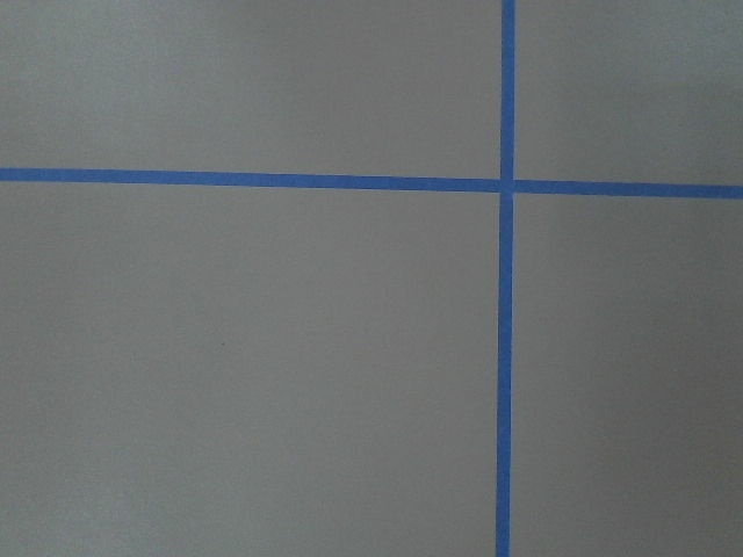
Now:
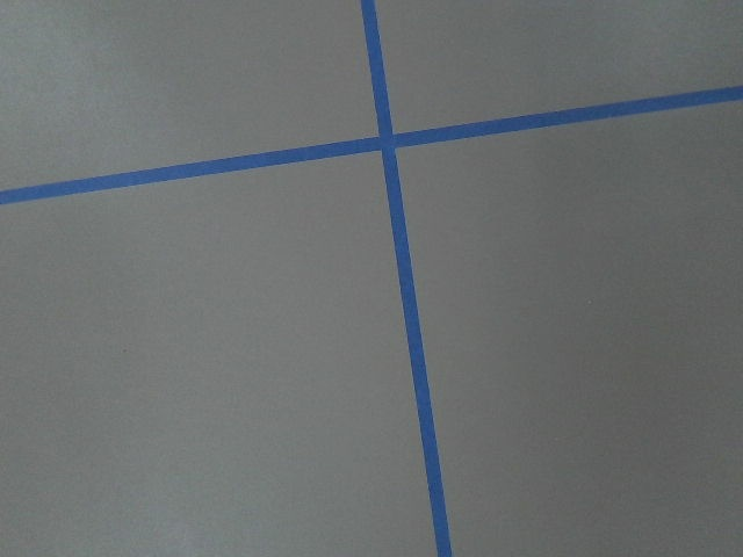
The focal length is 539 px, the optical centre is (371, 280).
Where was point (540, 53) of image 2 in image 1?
[663, 127]
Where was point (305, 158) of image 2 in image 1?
[426, 188]
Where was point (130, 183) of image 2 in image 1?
[254, 184]
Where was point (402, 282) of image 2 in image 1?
[500, 321]
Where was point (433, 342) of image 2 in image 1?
[521, 384]
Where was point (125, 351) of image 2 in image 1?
[223, 344]
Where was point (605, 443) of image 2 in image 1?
[670, 507]
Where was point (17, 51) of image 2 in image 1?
[165, 39]
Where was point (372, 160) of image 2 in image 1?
[489, 200]
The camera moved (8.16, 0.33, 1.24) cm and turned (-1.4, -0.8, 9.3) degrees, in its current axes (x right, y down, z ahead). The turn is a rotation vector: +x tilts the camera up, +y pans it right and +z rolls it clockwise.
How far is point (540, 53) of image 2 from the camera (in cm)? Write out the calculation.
Match in image 1: (663, 127)
Lens distortion: small
Without the rotation = (663, 127) rotated by (1.4, 0.8, -9.3) degrees = (645, 65)
Shift in x = 645 − 540 = 105 px
Pixels from centre = 645 − 371 = 274 px
Depth = (focal length × move right − pixels from centre × move ahead) / shift = (539 × 8.16 − 274 × 1.24) / 105 = (4398.24 − 339.76) / 105 = 4058.48 / 105 = 38.7 cm
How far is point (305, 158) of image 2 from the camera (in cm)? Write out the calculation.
Match in image 1: (426, 188)
Lens distortion: small
Without the rotation = (426, 188) rotated by (1.4, 0.8, -9.3) degrees = (417, 166)
Shift in x = 417 − 305 = 112 px
Pixels from centre = 417 − 371 = 46 px
Depth = (focal length × move right − pixels from centre × move ahead) / shift = (539 × 8.16 − 46 × 1.24) / 112 = (4398.24 − 57.04) / 112 = 4341.2 / 112 = 38.8 cm
